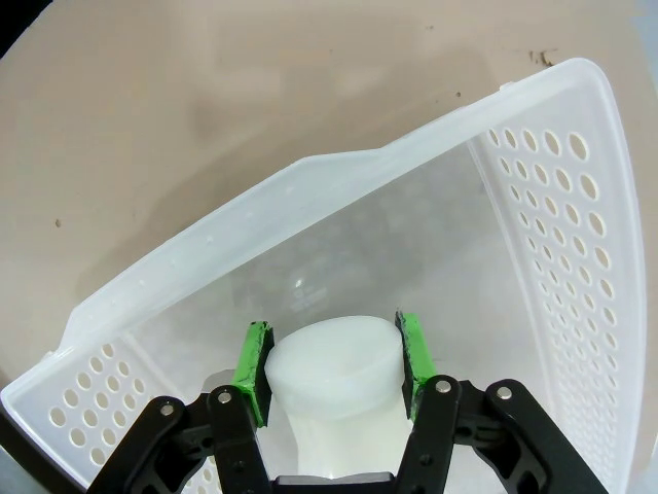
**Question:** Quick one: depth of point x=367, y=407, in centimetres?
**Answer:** around 12.2 cm

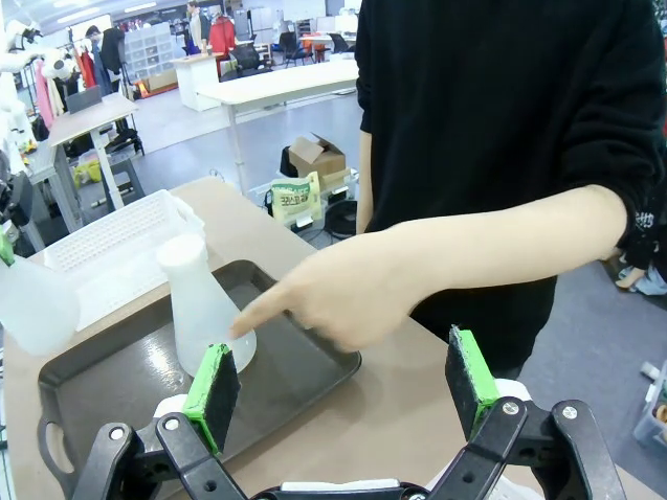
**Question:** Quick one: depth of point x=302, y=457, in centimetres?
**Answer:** around 35.4 cm

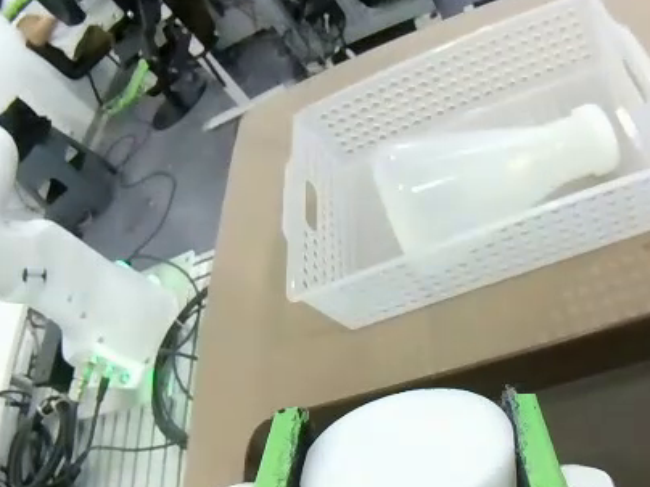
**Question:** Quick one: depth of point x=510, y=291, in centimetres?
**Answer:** around 39.3 cm

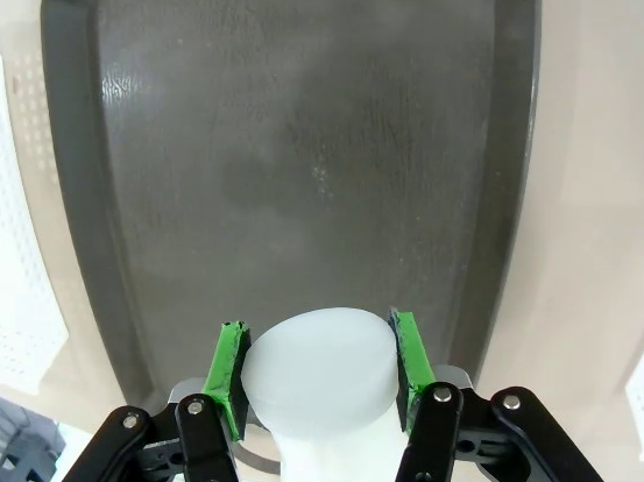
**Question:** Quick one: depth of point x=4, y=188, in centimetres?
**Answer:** around 27.7 cm

